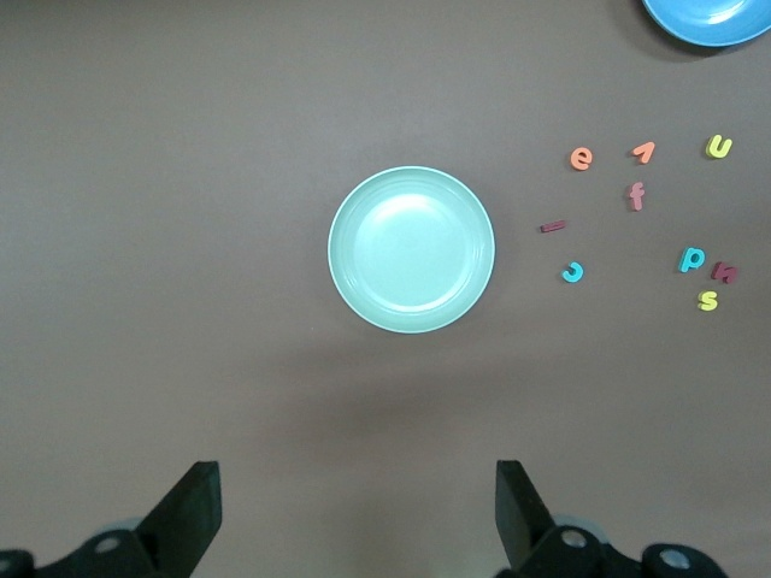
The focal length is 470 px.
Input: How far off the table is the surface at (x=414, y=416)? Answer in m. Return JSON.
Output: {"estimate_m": 0.000}
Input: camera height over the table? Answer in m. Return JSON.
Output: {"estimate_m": 0.580}
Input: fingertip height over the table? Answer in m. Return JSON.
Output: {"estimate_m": 0.427}
